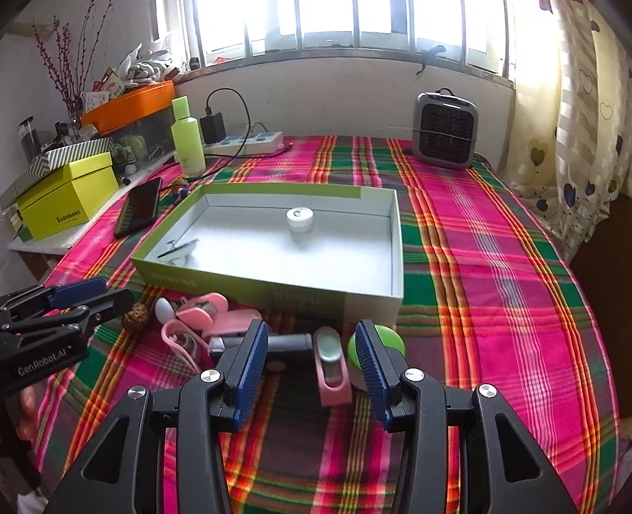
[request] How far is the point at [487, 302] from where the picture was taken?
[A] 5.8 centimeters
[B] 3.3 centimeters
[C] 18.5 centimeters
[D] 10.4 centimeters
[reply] [C] 18.5 centimeters
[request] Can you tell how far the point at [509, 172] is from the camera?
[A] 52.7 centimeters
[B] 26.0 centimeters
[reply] [A] 52.7 centimeters
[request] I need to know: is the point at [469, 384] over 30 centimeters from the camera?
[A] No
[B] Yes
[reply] [A] No
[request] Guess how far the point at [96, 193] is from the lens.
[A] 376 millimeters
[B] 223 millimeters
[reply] [A] 376 millimeters
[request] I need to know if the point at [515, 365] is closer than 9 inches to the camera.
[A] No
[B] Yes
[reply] [B] Yes
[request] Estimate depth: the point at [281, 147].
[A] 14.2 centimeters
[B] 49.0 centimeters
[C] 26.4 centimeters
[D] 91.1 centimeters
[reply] [B] 49.0 centimeters
